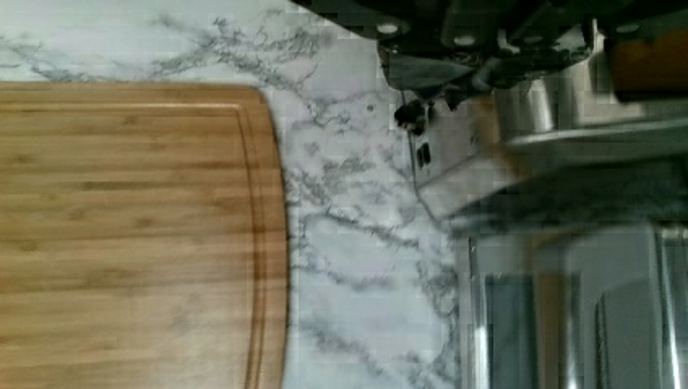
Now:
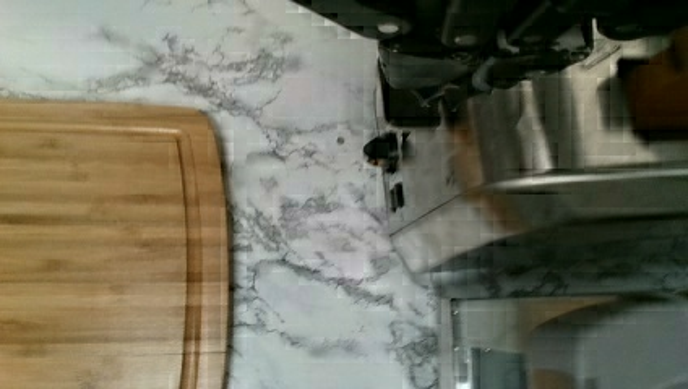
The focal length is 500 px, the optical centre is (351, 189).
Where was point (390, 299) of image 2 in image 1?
[416, 242]
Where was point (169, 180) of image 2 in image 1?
[233, 148]
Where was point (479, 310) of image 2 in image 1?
[492, 245]
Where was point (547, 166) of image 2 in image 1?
[549, 125]
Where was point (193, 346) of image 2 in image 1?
[262, 284]
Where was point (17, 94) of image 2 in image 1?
[94, 78]
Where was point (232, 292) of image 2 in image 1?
[288, 240]
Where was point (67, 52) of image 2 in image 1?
[132, 40]
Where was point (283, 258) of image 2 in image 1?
[327, 211]
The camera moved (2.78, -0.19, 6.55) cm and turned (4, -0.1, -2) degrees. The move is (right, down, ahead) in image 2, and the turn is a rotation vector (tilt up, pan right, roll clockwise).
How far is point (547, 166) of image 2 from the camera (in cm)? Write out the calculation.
Same point in image 1: (549, 125)
Lens distortion: small
Corrected for the turn = (549, 125) rotated by (-4, 0.1, 2) degrees = (550, 167)
Parallax in x = 550 - 547 = 3 px, too small to triangulate
Estimated depth ≈ 21.1 cm
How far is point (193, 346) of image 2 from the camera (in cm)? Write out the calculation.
Same point in image 1: (262, 284)
Lens distortion: small
Corrected for the turn = (262, 284) rotated by (-4, 0.1, 2) degrees = (258, 317)
Parallax in x = 258 - 193 = 65 px
Pixels from centre = 258 - 351 = -93 px
Depth = (focal length * move right - pixels from centre * move ahead) / parallax = (500 * 2.78 - (-93) * 6.55) / 65 = (1390 - (-609.15)) / 65 = 1999.15 / 65 = 30.8 cm
